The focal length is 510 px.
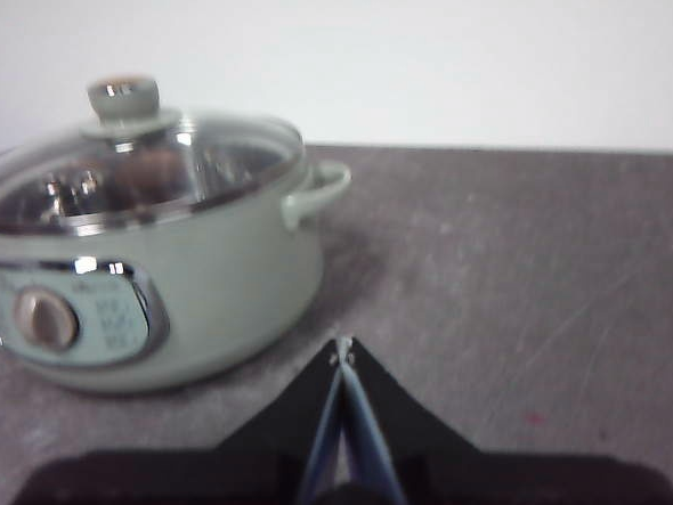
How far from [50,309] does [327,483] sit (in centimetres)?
24.2

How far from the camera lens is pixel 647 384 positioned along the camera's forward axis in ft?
1.079

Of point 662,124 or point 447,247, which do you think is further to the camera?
point 662,124

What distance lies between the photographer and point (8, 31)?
36.55 inches

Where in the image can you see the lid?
(199, 164)

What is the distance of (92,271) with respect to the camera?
286 mm

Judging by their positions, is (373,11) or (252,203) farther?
(373,11)

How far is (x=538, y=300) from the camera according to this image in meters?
0.419

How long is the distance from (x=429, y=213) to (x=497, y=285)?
0.159 meters

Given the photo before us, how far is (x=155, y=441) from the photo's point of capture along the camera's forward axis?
12.68 inches

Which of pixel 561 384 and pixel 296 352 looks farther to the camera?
pixel 296 352

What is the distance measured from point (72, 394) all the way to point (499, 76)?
63.9cm

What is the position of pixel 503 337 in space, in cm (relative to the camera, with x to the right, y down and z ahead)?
(12.4, 6.4, 38.1)

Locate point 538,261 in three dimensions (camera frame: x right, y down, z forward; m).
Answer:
(0.186, 0.008, 0.471)

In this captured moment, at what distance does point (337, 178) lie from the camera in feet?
1.231

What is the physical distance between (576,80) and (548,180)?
0.539 ft

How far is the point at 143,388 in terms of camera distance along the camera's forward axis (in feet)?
1.094

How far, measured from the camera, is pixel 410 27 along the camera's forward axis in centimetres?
72.2
